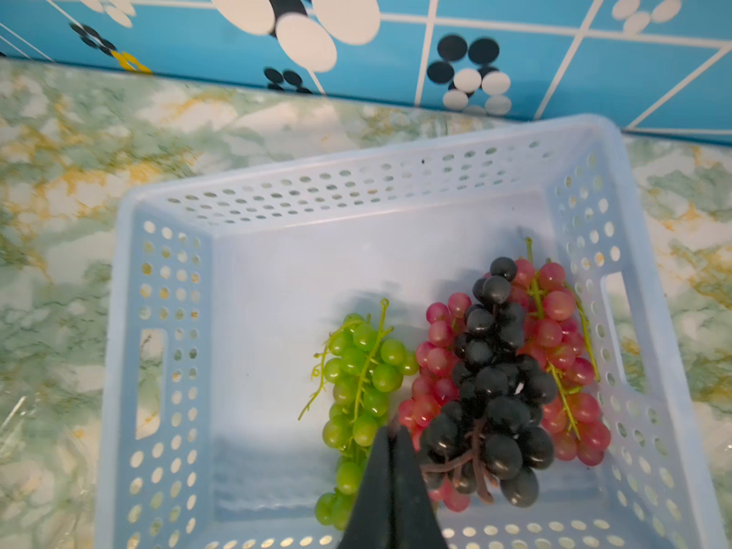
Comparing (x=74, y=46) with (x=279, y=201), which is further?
(x=74, y=46)

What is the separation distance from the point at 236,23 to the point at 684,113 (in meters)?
0.411

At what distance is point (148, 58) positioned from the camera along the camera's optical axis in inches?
13.87

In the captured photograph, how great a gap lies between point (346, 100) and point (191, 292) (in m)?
0.227

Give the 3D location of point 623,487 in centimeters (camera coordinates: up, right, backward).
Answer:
(-13.3, 17.2, -19.7)

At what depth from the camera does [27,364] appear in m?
0.307

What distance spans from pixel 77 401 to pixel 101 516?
0.151 m

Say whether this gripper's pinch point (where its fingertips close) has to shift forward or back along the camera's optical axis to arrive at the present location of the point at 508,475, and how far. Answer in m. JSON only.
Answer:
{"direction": "forward", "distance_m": 0.055}

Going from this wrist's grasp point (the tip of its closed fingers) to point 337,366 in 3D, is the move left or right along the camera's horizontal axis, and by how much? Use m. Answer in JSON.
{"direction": "left", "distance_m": 0.026}

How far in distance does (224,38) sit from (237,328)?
0.262 meters

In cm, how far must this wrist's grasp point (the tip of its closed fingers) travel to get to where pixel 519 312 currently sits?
14.4

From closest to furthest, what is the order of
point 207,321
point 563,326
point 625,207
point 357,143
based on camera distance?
1. point 625,207
2. point 563,326
3. point 207,321
4. point 357,143

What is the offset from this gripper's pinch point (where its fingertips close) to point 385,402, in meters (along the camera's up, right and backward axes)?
(-0.037, 0.009, -0.125)

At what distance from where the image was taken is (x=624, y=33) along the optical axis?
0.212 meters

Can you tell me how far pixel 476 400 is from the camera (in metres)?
0.179

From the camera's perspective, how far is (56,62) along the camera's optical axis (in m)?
0.398

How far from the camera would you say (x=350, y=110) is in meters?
0.303

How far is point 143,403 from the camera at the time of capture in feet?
0.931

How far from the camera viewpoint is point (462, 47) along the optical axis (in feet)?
0.827

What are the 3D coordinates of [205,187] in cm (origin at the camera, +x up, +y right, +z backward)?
(5.9, -11.4, -22.5)

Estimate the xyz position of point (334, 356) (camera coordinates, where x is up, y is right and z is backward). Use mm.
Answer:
(-63, -25, -259)

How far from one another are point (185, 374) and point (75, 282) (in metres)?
0.171

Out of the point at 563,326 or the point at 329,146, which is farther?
the point at 329,146

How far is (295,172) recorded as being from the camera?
0.705ft

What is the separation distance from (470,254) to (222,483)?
27.4 cm

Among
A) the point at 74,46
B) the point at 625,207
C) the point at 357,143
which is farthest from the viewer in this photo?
the point at 74,46
